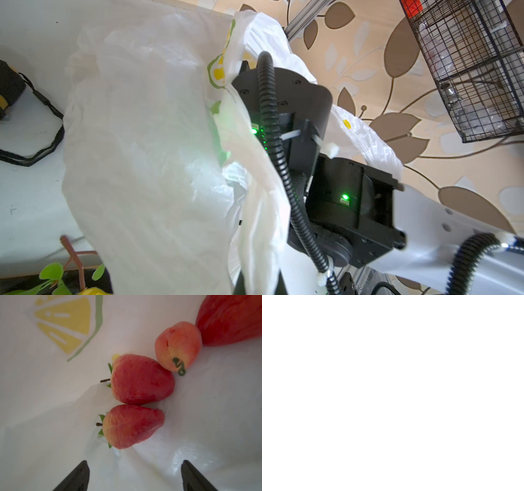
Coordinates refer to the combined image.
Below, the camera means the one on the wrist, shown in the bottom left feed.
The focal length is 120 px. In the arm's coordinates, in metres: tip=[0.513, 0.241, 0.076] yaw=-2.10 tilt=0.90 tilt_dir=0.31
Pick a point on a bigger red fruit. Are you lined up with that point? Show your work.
Bigger red fruit: pixel (241, 317)
Where the gripper would land if lowered vertically: (169, 448)
Offset right in the image ≈ 0.069 m
Offset up in the image ≈ 0.096 m
Image right, in the arm's axes = (cos(yaw), sin(yaw)) = (cos(-2.10), sin(-2.10)) = (-0.505, -0.863)
Image up, in the arm's axes = (-sin(yaw), cos(yaw)) = (0.863, -0.505)
Move = offset right × image right + offset up × image up = 0.069 × (-0.505, -0.863) + 0.096 × (0.863, -0.505) = (0.048, -0.108) m
Target = tip + move = (0.513, 0.241) + (0.048, -0.108) = (0.561, 0.133) m
Length of the move = √(0.048² + (-0.108)²) = 0.118 m
Lined up (within 0.02 m)? 0.118 ≥ 0.02, so no
